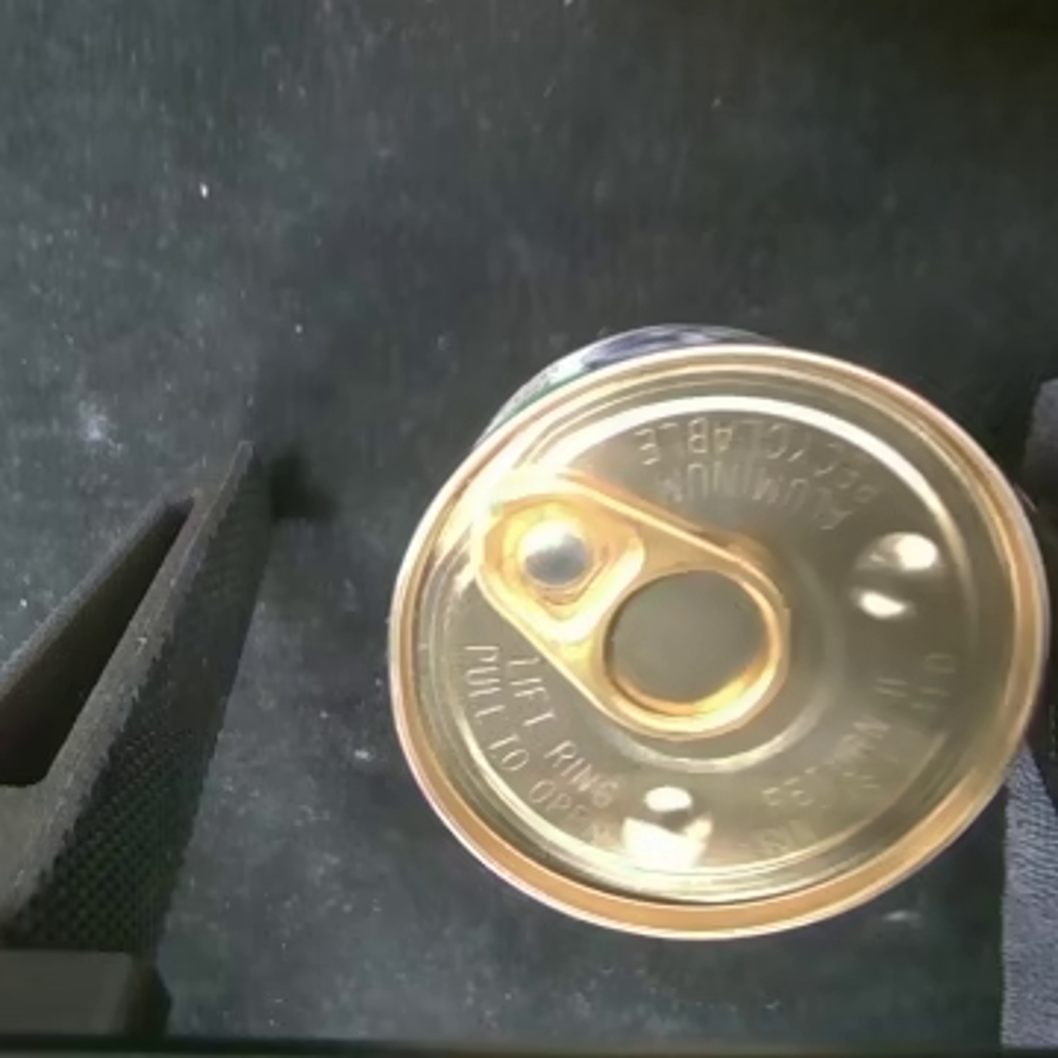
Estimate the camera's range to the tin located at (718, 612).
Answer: ~95 mm
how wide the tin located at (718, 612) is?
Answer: ~64 mm
